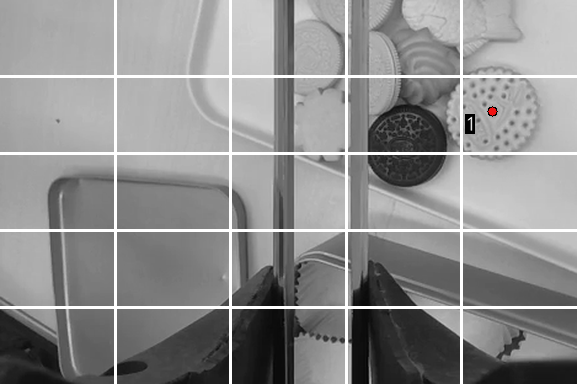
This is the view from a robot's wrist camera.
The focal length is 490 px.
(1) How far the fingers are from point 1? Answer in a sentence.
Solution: Distance is 156 millimeters.
